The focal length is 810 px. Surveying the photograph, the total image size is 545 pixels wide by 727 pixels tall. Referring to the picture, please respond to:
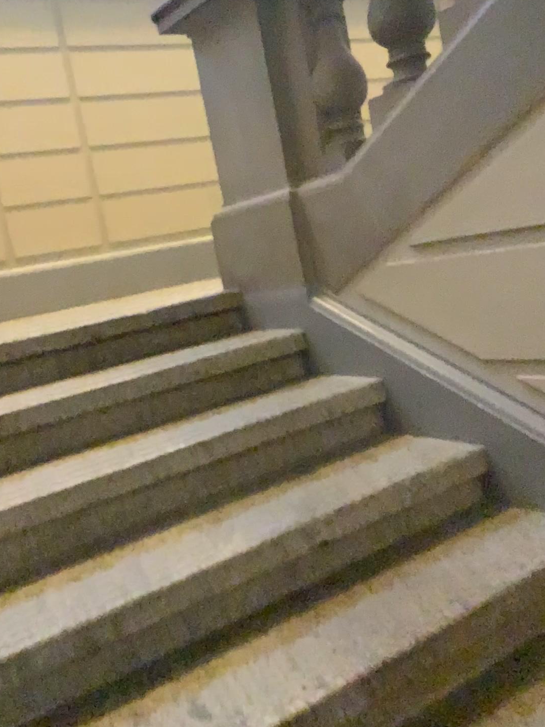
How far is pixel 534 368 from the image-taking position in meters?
1.92

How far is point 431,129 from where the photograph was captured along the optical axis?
2.00m

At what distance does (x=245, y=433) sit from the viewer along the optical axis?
2046 millimetres

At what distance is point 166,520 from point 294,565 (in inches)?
13.8

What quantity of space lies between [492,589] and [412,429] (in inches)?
27.3

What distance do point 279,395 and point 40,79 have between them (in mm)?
3345

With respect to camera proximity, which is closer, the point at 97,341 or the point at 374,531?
the point at 374,531

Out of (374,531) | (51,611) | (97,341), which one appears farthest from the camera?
(97,341)

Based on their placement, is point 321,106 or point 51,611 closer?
point 51,611

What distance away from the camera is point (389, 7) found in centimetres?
214

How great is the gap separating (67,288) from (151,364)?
102 inches

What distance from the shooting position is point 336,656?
4.74 ft

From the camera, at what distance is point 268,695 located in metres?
1.36

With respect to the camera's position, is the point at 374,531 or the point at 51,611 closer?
the point at 51,611

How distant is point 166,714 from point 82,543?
20.9 inches

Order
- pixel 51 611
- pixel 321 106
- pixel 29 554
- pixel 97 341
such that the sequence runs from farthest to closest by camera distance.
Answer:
pixel 97 341 > pixel 321 106 > pixel 29 554 > pixel 51 611

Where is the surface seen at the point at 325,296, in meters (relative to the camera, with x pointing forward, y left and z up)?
(2.48, -0.16, 0.21)

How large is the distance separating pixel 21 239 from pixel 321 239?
288 centimetres

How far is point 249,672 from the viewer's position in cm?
145

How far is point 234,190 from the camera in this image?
273 cm

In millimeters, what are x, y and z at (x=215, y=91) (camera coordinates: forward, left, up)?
(2719, 194, 922)

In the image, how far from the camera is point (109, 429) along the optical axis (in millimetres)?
2193

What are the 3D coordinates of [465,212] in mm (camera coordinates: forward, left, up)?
(1978, -470, 366)
